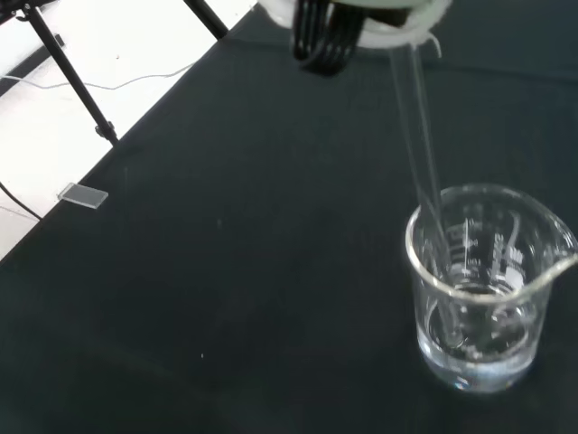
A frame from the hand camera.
Estimate the distance between the camera and the spot at pixel (100, 165). Measure in centimeters. Tell me briefly.
Answer:
Close to 50.8 cm.
Estimate the distance between the camera and the spot at pixel (511, 324). Measure in centimeters. Tell me briefly.
Answer:
Close to 24.6 cm.
Estimate the distance between the camera and the spot at pixel (513, 27). Measure in centimeters. Tell me briefly.
Answer:
Close to 51.7 cm.
Estimate the distance between the camera and the spot at pixel (26, 111). Measure in centimeters. Tell me briefly.
Answer:
Close to 207.3 cm.
Estimate the distance between the camera and the spot at pixel (210, 82). Measure in centimeters. Tell me briefly.
Answer:
Close to 56.0 cm.
